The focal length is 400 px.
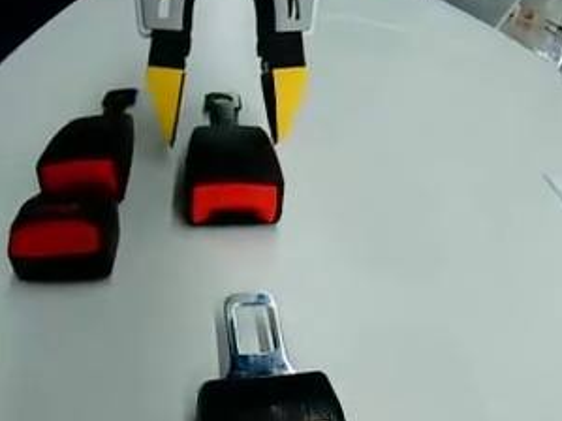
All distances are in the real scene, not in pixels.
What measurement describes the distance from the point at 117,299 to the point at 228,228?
7.1cm

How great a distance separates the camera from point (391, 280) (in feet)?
0.654

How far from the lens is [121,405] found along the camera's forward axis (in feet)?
0.426

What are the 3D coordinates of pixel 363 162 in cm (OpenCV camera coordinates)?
(5.9, -3.6, 28.3)

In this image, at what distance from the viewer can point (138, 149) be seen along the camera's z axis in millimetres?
262

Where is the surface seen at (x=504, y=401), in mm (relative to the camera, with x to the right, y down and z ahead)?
(110, 84, 153)

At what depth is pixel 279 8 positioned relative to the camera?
0.215m

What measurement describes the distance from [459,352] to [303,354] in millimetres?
79

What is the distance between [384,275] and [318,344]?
0.193ft

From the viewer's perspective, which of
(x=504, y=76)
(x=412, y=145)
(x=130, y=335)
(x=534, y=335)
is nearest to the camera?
(x=130, y=335)

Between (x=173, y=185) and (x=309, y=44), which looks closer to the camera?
(x=173, y=185)

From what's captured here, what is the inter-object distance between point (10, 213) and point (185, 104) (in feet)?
0.551

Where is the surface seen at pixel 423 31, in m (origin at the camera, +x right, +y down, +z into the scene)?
(0.292, -0.383, 0.729)

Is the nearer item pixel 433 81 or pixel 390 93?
pixel 390 93

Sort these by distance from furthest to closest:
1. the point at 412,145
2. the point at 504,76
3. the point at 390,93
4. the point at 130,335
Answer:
the point at 504,76 → the point at 390,93 → the point at 412,145 → the point at 130,335

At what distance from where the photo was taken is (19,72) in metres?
0.383

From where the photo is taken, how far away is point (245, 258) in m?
0.197

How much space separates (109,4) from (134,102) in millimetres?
526

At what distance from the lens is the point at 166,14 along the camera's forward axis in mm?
200

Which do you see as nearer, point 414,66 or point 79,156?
point 79,156

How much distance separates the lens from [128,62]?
0.395 m

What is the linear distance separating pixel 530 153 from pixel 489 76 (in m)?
0.267

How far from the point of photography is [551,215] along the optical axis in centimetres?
29.0
